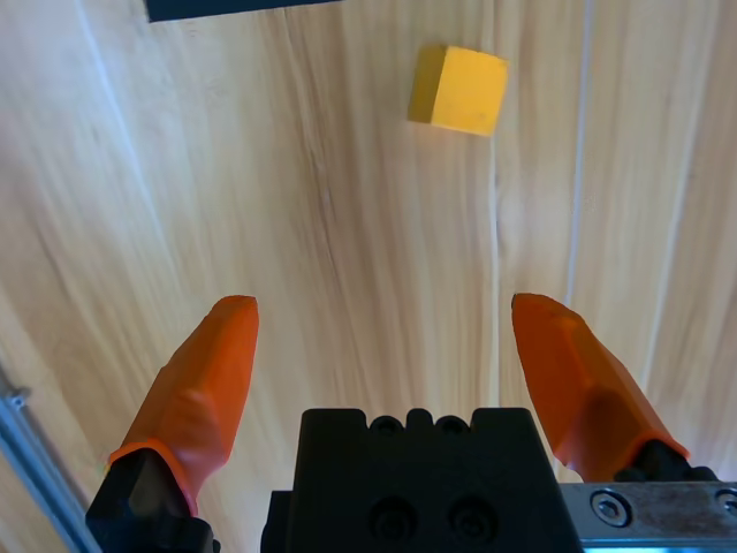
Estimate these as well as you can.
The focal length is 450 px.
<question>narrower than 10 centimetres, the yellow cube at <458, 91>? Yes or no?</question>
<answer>yes</answer>
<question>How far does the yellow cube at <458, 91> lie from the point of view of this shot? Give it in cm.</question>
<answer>24.0</answer>
